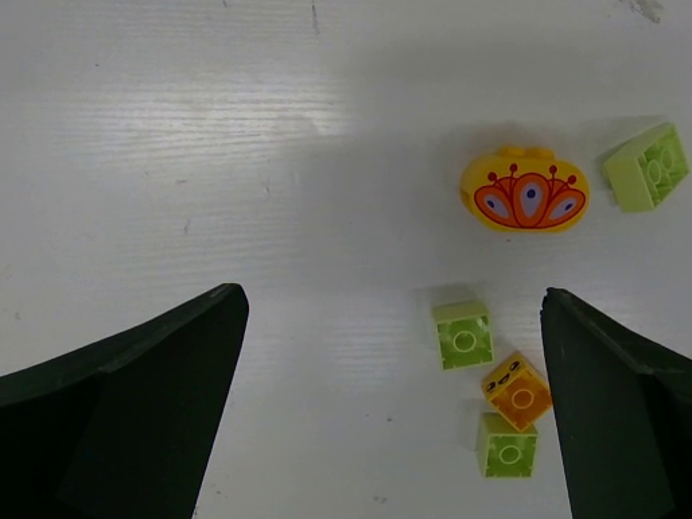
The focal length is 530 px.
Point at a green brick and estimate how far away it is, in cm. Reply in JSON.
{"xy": [506, 450], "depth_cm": 32.1}
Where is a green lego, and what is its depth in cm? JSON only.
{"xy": [646, 167], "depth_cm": 27.9}
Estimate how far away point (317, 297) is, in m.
0.307
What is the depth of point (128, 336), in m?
0.104
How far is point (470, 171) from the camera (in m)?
0.283
